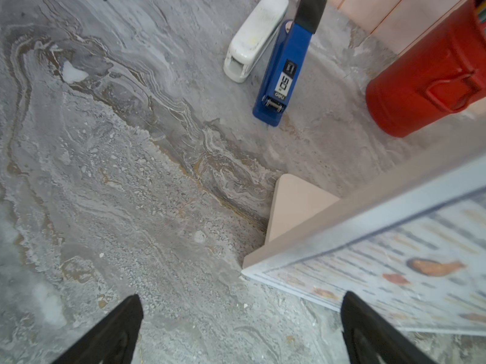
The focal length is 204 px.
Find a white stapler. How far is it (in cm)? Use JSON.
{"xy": [253, 40], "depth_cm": 20.1}
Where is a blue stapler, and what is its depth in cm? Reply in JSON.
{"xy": [282, 75], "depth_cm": 20.1}
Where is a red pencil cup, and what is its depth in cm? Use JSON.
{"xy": [433, 82], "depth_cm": 21.0}
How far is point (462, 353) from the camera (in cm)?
23.7
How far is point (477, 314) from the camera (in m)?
0.126
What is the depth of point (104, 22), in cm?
20.3
